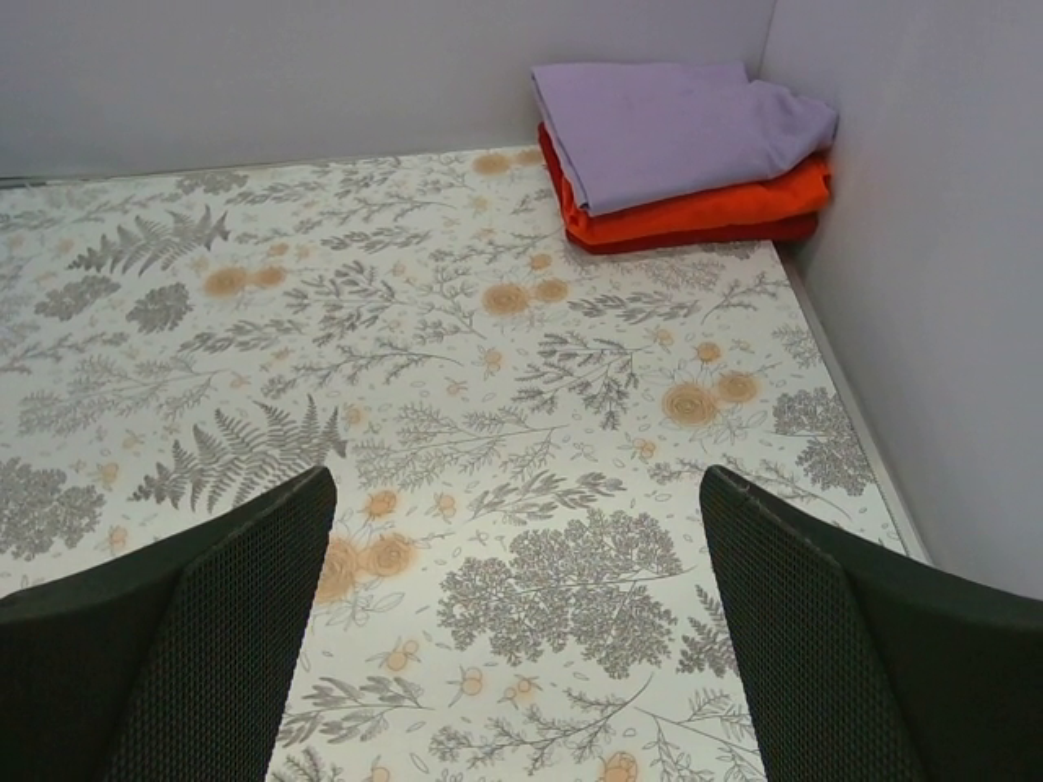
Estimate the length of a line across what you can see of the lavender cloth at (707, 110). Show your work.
Actual size: about 21.5 cm
Edge pixels: (555, 143), (791, 93)
Size in the image = sqrt((791 - 555)^2 + (143 - 93)^2) = 241 px
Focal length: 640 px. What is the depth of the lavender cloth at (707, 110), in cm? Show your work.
Distance = focal length * actual size / size in the image = 640 * 21.5 / 241 = 57.1 cm
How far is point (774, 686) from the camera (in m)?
0.10
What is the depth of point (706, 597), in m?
0.39
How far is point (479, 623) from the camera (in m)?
0.39
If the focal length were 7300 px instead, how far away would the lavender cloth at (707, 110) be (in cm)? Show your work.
Distance = focal length * actual size / size in the image = 7300 * 21.5 / 241 = 651.2 cm
